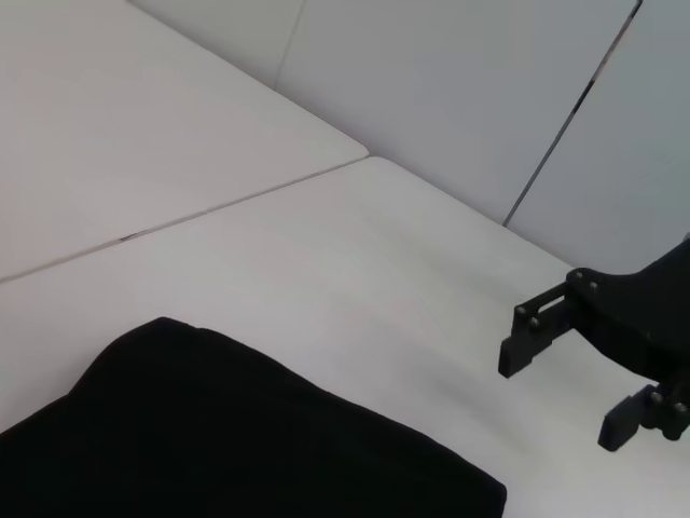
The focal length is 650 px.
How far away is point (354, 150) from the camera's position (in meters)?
0.830

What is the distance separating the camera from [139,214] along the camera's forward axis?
1.685ft

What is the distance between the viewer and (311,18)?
0.837 m

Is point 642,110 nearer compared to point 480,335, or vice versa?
point 480,335

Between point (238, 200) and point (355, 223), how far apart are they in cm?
12.3

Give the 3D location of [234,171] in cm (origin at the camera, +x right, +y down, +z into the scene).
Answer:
(-10.1, -9.0, 64.4)

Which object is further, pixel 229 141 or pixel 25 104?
pixel 229 141

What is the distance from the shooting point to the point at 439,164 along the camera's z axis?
2.719 feet

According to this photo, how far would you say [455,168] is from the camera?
0.821 metres

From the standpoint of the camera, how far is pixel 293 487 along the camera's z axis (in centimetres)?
34.4

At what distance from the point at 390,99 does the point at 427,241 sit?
0.230m

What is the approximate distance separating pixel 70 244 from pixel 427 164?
0.500 metres

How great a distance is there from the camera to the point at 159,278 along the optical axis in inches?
17.95

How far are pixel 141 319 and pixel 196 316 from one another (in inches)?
1.49

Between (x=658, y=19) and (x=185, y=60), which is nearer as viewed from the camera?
(x=658, y=19)

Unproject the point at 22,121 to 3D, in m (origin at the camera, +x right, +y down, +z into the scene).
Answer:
(-0.264, -0.119, 0.556)

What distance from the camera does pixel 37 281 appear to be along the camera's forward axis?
40.7 centimetres
